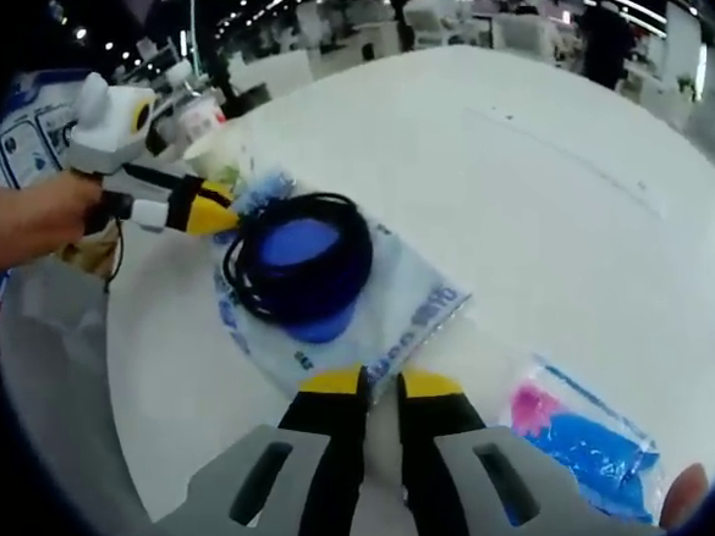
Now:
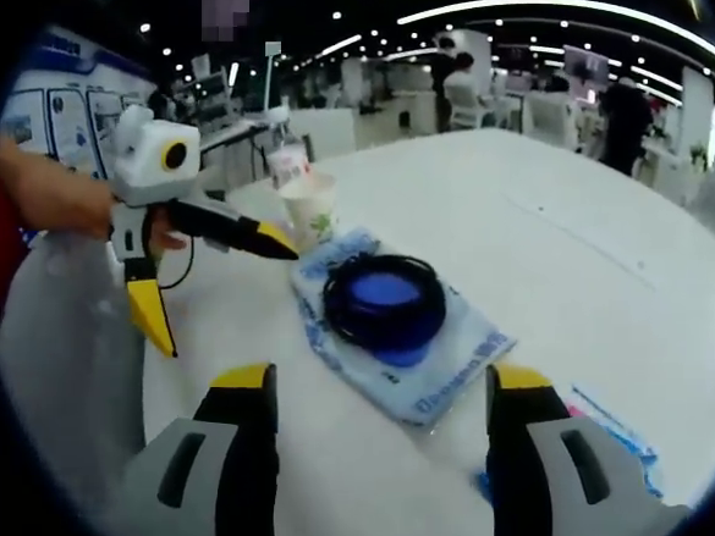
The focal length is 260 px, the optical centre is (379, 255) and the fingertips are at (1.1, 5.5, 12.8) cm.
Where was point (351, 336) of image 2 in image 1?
[259, 310]
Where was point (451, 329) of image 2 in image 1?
[382, 283]
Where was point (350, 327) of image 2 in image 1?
[257, 299]
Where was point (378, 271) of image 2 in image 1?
[292, 219]
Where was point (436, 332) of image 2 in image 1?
[362, 290]
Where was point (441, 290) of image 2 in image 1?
[366, 231]
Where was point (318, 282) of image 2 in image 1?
[226, 247]
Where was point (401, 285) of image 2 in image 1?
[316, 231]
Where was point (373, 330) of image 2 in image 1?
[282, 298]
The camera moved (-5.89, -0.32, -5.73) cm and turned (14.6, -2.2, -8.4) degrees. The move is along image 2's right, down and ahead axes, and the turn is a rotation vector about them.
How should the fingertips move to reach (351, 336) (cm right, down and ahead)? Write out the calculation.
In image 1: (259, 310)
Lens distortion: too large to triangulate
Estimated depth ≈ 20.2 cm
Right of the camera ≈ -2.3 cm
Down from the camera ≈ 6.6 cm
Offset = (right, down, depth) - fingertips = (-2.3, 6.6, 20.2) - (1.1, 5.5, 12.8) = (-3.4, 1.1, 7.4) cm
Between the fingers? no
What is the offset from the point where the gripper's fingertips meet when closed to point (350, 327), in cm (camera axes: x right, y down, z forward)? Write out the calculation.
In image 1: (257, 299)
Lens distortion: too large to triangulate
Estimated depth ≈ 20.6 cm
Right of the camera ≈ -2.4 cm
Down from the camera ≈ 5.9 cm
Offset = (right, down, depth) - fingertips = (-2.4, 5.9, 20.6) - (1.1, 5.5, 12.8) = (-3.5, 0.4, 7.8) cm
Between the fingers? no
